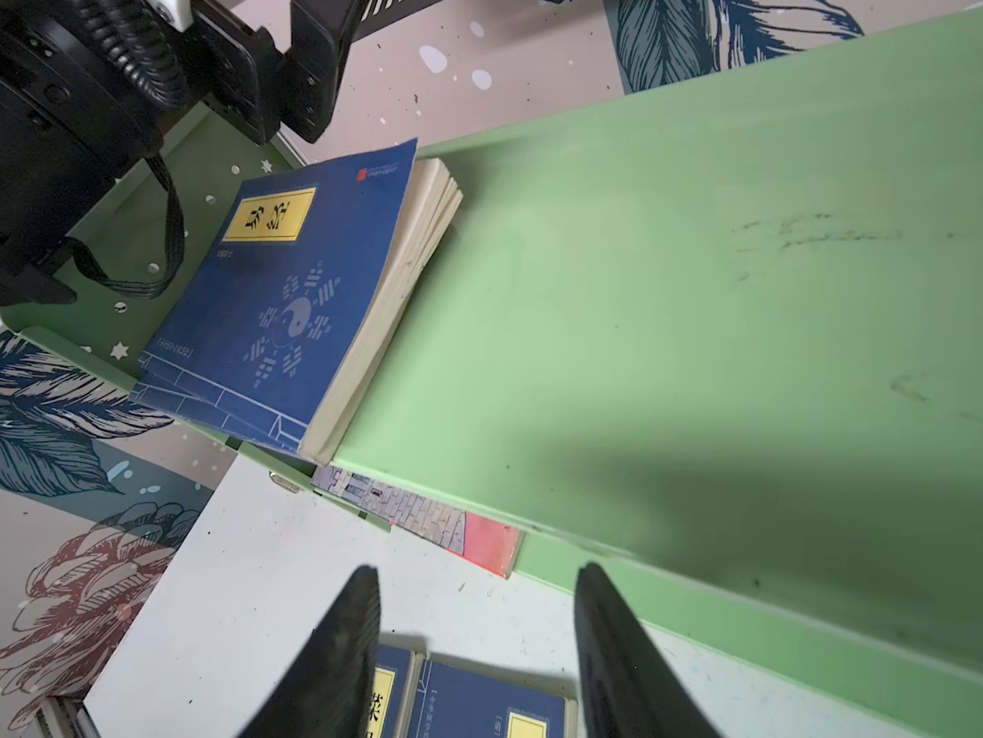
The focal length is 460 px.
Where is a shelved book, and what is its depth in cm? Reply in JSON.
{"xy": [260, 361], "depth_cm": 20.5}
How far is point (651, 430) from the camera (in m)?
0.13
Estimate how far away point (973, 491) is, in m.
0.09
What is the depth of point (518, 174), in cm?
23.1
